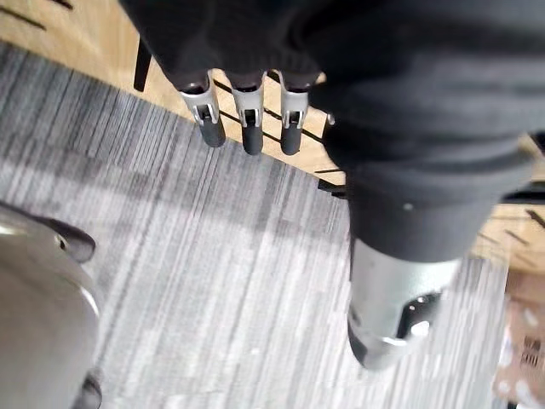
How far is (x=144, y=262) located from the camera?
1.995ft

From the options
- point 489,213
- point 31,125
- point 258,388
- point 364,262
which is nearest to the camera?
point 489,213

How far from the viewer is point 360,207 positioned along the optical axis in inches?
3.29

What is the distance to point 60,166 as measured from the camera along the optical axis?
52.3 centimetres

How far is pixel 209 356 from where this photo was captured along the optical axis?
70.1 cm

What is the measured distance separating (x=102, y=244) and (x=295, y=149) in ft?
1.829

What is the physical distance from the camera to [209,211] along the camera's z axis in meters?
0.666

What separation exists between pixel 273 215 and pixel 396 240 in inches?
26.85

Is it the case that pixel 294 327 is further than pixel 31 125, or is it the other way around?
pixel 294 327

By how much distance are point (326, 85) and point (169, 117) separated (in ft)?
2.115

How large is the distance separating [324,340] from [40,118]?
93.3 cm

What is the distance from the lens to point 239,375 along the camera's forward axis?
0.746 meters

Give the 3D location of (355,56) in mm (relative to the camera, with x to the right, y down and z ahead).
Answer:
(14, -29, 49)

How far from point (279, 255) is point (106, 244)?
436 mm

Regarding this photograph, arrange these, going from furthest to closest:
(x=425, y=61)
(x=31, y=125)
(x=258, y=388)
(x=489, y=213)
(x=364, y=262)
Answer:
(x=258, y=388) → (x=31, y=125) → (x=364, y=262) → (x=489, y=213) → (x=425, y=61)

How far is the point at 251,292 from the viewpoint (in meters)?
0.743

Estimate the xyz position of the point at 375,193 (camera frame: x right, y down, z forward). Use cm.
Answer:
(2.6, -0.5, 6.9)

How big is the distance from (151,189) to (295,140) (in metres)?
0.525

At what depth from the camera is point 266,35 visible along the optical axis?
6.3 centimetres

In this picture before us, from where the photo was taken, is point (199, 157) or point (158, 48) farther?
point (199, 157)

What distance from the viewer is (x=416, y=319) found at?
3.90 inches

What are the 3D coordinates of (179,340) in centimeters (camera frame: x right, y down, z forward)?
(-25.6, 32.7, 66.0)

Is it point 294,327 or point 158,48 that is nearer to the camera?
point 158,48
